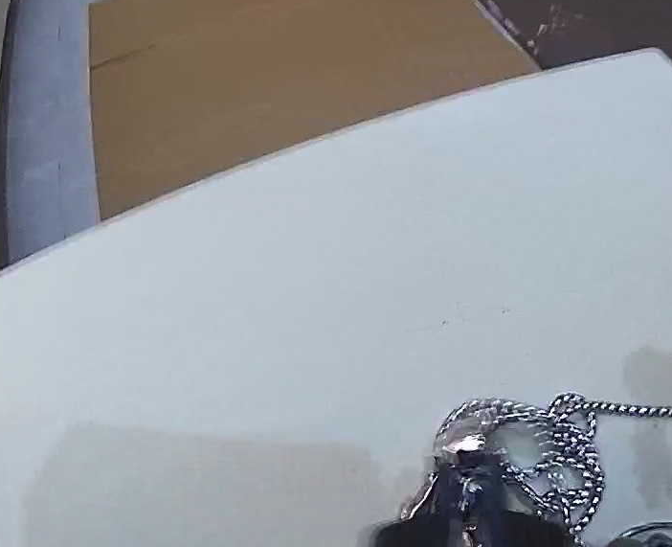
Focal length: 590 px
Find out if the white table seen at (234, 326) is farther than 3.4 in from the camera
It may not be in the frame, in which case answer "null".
yep
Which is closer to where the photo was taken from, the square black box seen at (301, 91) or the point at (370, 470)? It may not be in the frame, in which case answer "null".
null
